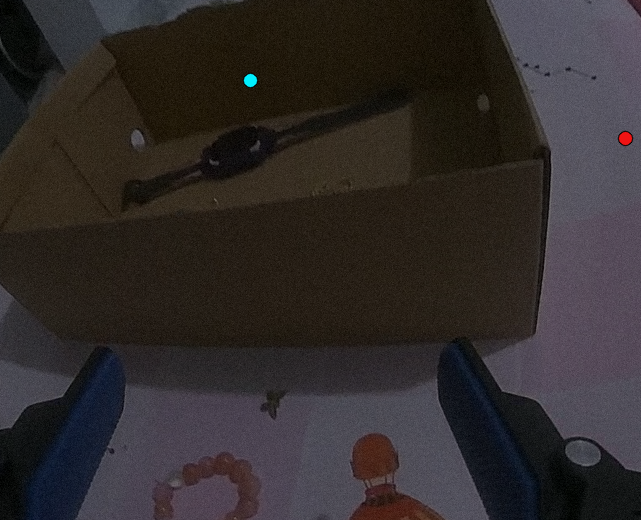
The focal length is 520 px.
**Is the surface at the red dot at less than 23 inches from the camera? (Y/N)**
Y

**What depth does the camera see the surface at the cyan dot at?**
In this image, the depth of the surface at the cyan dot is roughly 15.1 inches.

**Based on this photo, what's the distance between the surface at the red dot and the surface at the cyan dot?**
The vector from the surface at the red dot to the surface at the cyan dot has a length of 10.9 inches.

